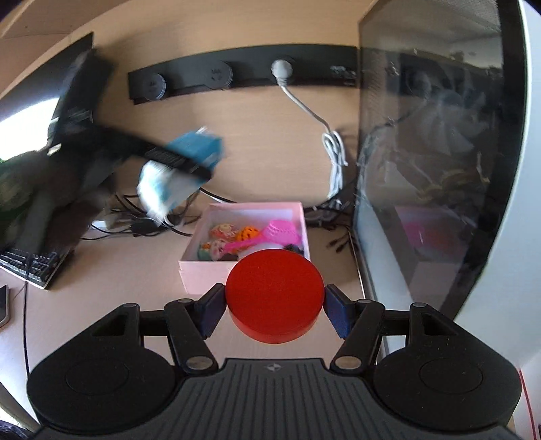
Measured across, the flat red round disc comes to 5 cm.
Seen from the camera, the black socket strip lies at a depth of 42 cm.
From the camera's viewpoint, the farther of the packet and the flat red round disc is the packet.
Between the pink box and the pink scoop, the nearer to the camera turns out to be the pink box.
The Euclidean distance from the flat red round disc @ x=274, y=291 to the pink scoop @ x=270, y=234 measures 37 cm.
